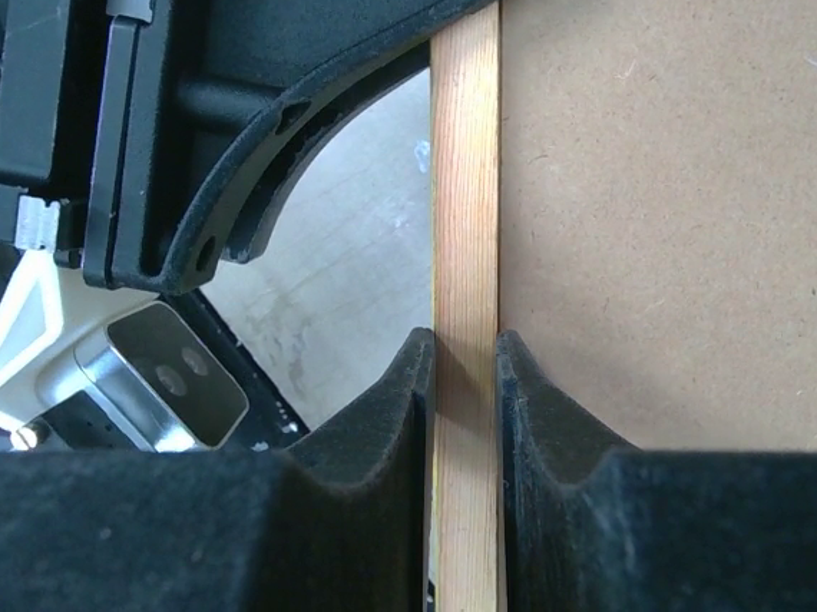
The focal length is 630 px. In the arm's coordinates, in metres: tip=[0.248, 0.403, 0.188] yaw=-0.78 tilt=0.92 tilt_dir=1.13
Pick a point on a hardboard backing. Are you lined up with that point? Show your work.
Hardboard backing: at (784, 221)
Spot straight below the gripper: (471, 340)
Error right in the picture: about 0.071 m
Error up in the picture: about 0.029 m
Picture right, in the arm's axes = (cos(yaw), sin(yaw)) = (cos(-0.78), sin(-0.78)) = (0.711, -0.703)
Picture up, in the arm's axes = (-sin(yaw), cos(yaw)) = (0.703, 0.711)
Move = error right * picture right + error up * picture up = 0.071 * (0.711, -0.703) + 0.029 * (0.703, 0.711) = (0.071, -0.029) m
Target = tip + move = (0.248, 0.403) + (0.071, -0.029) = (0.319, 0.374) m
Length of the move = sqrt(0.071^2 + (-0.029)^2) = 0.077 m
Lined up (within 0.02 m)? 0.077 >= 0.02, so no
